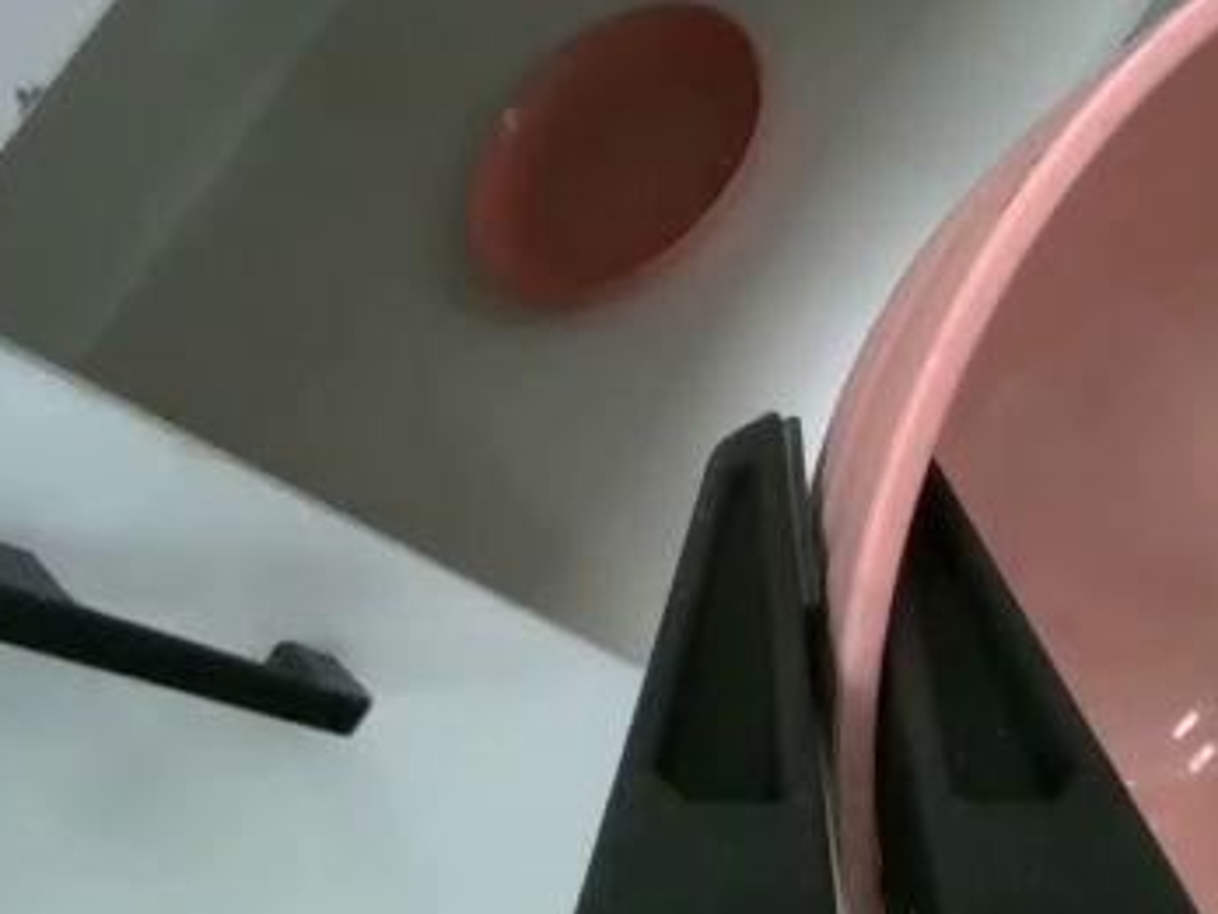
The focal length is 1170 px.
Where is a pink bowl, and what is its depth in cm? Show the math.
Pixel: (617, 145)
Edges: (512, 293), (716, 13)
Size in the image = √((716 - 512)² + (293 - 13)²) = 346 px
Actual size ≈ 17.5 cm
Depth = focal length · actual size / size in the image = 1170 · 17.5 / 346 = 59.2 cm
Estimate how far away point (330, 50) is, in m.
0.715
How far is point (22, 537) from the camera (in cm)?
23.5
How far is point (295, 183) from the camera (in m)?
0.678
